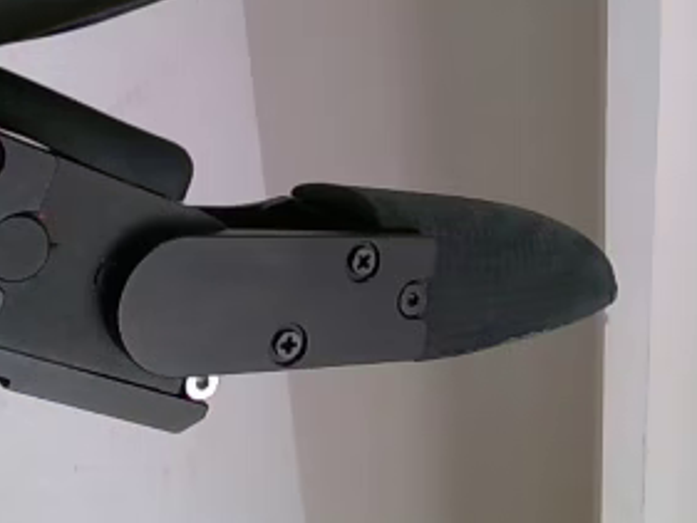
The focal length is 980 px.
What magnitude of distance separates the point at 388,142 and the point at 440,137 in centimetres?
3.0

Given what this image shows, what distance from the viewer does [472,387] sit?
2.043 feet

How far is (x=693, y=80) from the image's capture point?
50.2cm

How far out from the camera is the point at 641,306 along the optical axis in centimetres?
54.5

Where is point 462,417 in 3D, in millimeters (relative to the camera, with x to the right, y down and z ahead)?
(69, 96, 634)

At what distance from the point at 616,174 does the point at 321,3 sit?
7.13 inches

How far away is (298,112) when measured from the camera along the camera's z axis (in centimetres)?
56.5

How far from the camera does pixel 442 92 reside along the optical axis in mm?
538

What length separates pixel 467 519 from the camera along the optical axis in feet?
2.192

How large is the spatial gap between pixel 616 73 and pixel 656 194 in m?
0.068

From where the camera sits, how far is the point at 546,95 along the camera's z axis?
52.3 cm

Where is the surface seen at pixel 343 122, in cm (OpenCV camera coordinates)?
(-0.3, -8.1, 56.1)

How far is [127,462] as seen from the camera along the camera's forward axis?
43.4 centimetres

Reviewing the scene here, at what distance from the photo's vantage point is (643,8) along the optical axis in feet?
1.569

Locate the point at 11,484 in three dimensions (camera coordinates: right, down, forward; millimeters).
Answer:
(-121, 80, 347)
